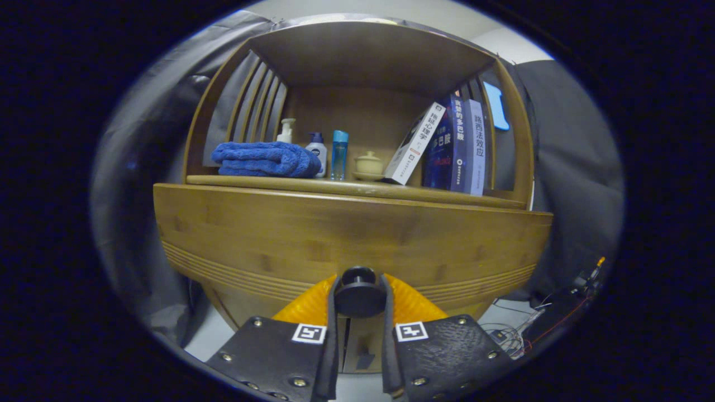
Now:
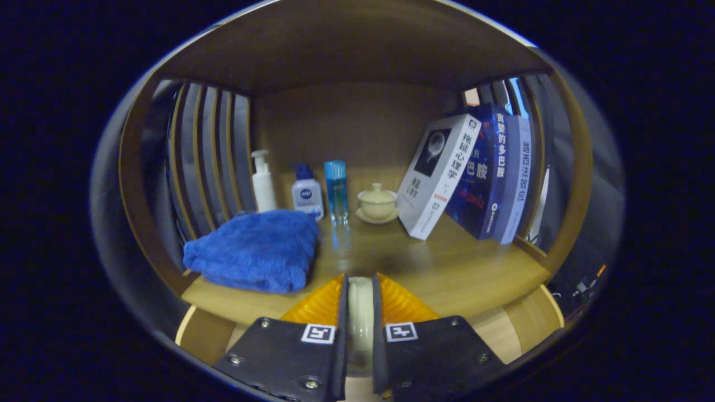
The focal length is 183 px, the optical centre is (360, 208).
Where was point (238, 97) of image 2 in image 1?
[278, 79]
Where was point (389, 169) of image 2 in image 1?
[383, 150]
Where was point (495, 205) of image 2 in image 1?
[460, 161]
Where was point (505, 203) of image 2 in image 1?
[468, 159]
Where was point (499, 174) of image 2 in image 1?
[459, 137]
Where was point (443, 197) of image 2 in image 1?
[417, 151]
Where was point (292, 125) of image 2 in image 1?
[315, 111]
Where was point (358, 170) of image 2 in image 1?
[359, 147]
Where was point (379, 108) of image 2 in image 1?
[379, 106]
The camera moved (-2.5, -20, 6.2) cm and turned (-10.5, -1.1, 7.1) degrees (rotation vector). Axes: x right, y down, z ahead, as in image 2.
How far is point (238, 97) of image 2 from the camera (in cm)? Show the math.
In image 1: (278, 79)
Lens distortion: too large to triangulate
Depth ≈ 26.5 cm
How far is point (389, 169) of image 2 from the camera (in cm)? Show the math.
In image 1: (383, 150)
Lens distortion: too large to triangulate
Depth ≈ 42.5 cm
